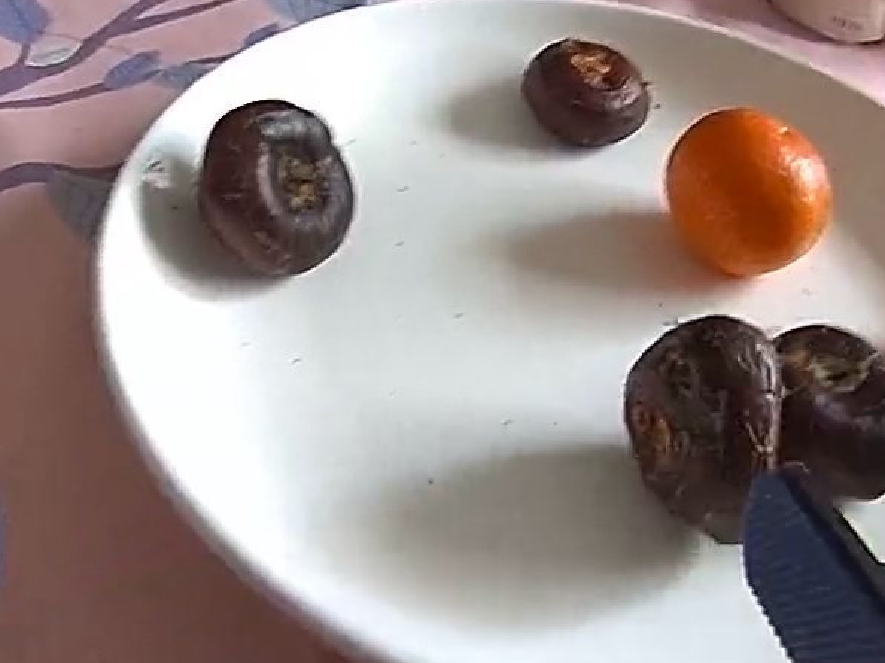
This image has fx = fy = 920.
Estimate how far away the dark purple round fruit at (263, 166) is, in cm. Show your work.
Real size ≈ 4.2 cm
Opposite edges: (237, 107), (309, 269)
Apparent size = √((309 - 237)² + (269 - 107)²) = 177 px
Distance from the camera = focal length · real size / apparent size = 920 · 4.2 / 177 = 21.8 cm
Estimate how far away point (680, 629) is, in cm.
15.7
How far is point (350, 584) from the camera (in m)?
0.158
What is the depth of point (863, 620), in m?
0.077
